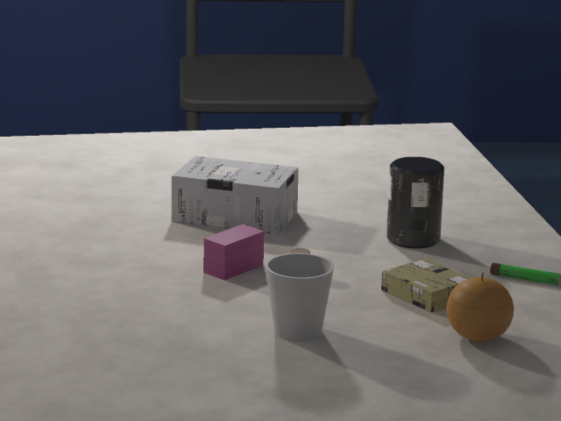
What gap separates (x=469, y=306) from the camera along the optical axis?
1851 mm

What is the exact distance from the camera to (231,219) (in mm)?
2223

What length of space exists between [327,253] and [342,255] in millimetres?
20

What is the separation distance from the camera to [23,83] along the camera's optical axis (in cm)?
466.1

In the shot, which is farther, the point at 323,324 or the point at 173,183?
the point at 173,183

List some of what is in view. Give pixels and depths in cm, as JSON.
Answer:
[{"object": "box", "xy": [234, 194], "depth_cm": 220.9}, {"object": "can", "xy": [415, 202], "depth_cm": 214.4}]

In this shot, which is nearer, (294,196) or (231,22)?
(294,196)

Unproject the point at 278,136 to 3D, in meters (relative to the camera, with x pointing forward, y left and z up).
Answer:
(2.646, 0.004, 0.122)

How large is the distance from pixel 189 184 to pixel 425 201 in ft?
1.085

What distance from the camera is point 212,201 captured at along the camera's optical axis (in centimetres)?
222.2

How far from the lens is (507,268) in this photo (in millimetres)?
2072

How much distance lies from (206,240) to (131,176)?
411 mm

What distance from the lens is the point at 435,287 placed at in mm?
1972

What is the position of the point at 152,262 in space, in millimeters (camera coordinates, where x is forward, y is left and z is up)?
(2102, 168, -68)

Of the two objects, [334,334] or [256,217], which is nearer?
[334,334]

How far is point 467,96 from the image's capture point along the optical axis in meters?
4.759

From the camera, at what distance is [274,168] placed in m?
2.267

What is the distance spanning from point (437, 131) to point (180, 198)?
2.038ft
